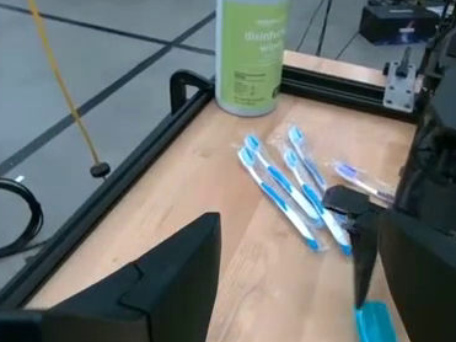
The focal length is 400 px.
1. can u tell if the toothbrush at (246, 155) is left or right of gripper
left
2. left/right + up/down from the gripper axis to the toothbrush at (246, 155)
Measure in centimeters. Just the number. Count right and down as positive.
(-3.2, 13.2)
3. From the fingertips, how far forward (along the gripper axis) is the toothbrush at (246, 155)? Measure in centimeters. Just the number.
41.9
